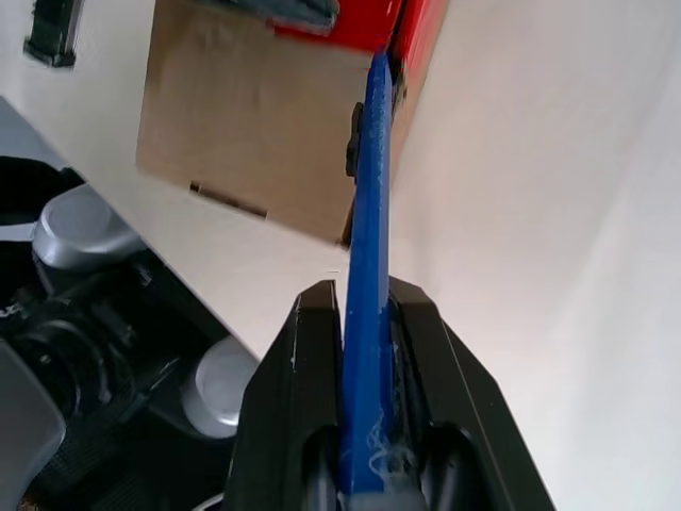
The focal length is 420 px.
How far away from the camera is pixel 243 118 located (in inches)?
5.65

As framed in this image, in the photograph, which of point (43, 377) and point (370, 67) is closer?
point (370, 67)

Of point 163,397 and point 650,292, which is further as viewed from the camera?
point 163,397

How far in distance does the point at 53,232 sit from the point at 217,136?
319mm

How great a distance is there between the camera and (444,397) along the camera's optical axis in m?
0.060

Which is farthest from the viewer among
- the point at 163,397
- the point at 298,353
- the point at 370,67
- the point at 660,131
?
the point at 163,397

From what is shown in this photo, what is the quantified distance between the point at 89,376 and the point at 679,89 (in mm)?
408

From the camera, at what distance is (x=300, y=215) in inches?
5.72

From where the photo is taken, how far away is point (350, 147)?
10.8 centimetres

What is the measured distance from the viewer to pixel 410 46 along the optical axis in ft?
0.421

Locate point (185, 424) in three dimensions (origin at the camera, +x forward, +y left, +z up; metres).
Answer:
(0.379, 0.136, -0.155)

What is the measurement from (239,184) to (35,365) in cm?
26.8

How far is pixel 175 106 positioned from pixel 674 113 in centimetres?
20.2

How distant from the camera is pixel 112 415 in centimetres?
35.1

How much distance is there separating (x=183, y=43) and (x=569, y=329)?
21.1 centimetres

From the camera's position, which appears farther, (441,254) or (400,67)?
(441,254)

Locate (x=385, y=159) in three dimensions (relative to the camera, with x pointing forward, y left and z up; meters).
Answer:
(0.092, -0.011, 0.021)

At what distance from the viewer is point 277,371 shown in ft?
0.217

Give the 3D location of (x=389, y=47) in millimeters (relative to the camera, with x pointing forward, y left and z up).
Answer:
(125, -17, 62)

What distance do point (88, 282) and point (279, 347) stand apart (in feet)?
1.246

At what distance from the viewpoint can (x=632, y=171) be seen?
18.4 cm

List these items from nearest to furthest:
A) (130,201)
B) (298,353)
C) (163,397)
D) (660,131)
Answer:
(298,353)
(660,131)
(130,201)
(163,397)

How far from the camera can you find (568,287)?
7.96 inches
